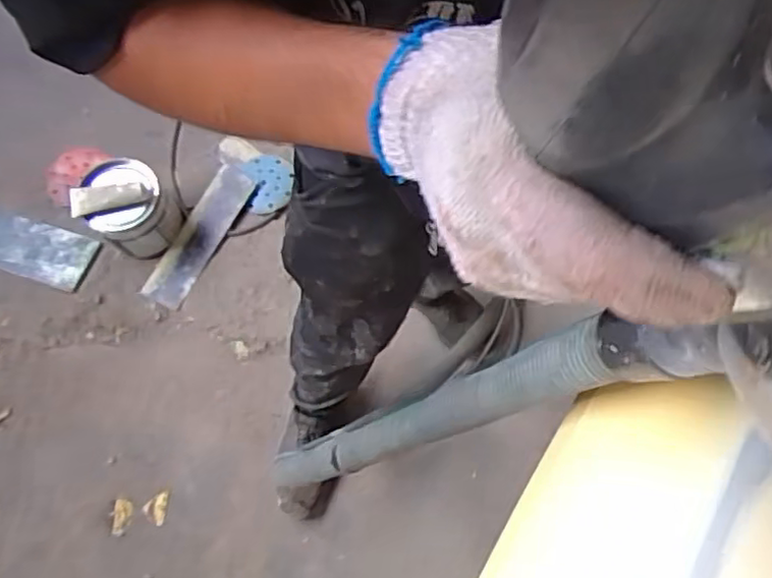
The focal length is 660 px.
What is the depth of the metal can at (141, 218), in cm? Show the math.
Opposite edges: (87, 173), (174, 242)
Real size ~ 18.8 cm
Size in the image = sqrt((174 - 87)**2 + (242 - 173)**2) = 111 px
Depth = focal length * real size / size in the image = 660 * 18.8 / 111 = 111.8 cm
